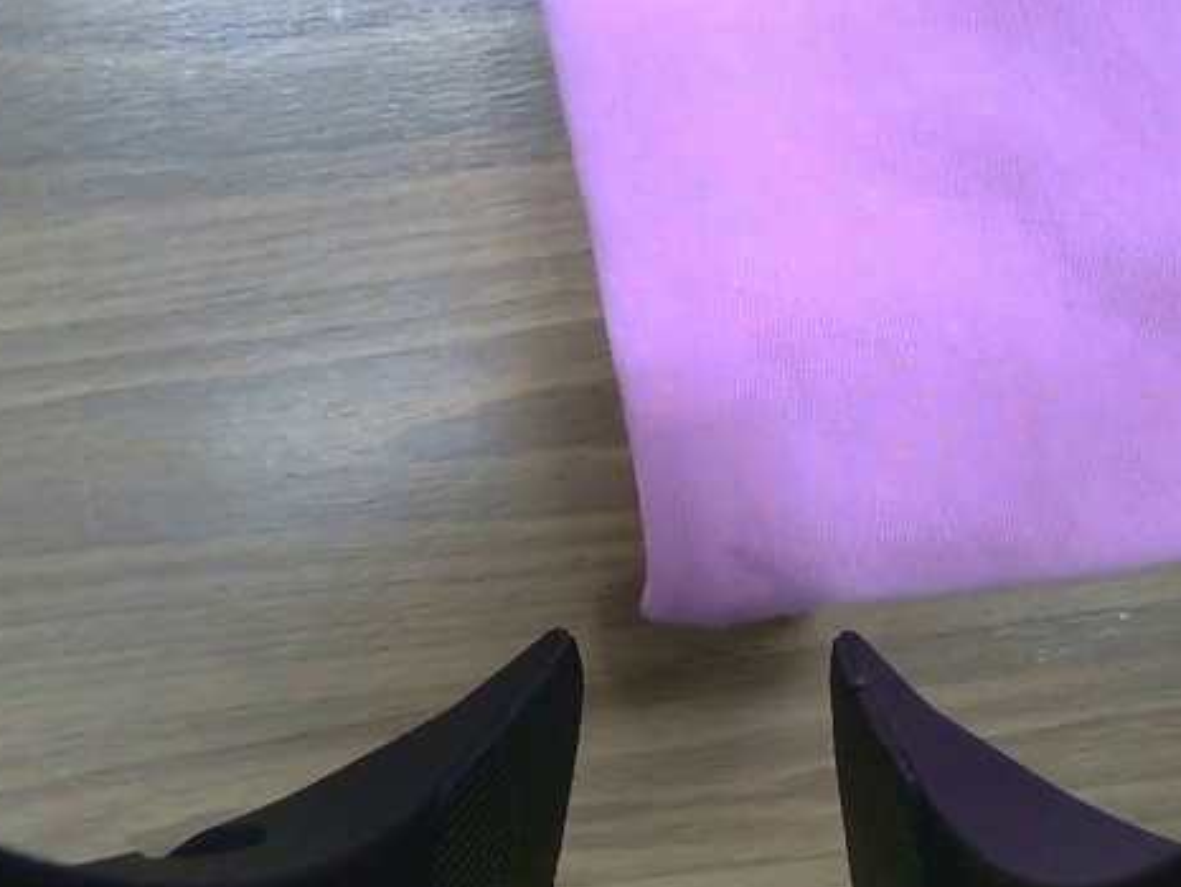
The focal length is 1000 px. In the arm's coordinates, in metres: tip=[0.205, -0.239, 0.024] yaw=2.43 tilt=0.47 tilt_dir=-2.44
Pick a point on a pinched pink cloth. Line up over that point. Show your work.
Pinched pink cloth: pixel (1042, 242)
Where the gripper would land: (694, 618)
Gap right in the picture ≈ 0.050 m
Gap up in the picture ≈ 0.058 m
Picture right, in the arm's axes = (cos(yaw), sin(yaw)) = (cos(2.43), sin(2.43)) = (-0.757, 0.653)
Picture up, in the arm's axes = (-sin(yaw), cos(yaw)) = (-0.653, -0.757)
Move = gap right × picture right + gap up × picture up = 0.050 × (-0.757, 0.653) + 0.058 × (-0.653, -0.757) = (-0.076, -0.011) m
New position = tip + move = (0.205, -0.239) + (-0.076, -0.011) = (0.129, -0.250) m
Length of the move = √((-0.076)² + (-0.011)²) = 0.077 m
Lined up to begin with (within 0.02 m)? 0.077 ≥ 0.02, so no
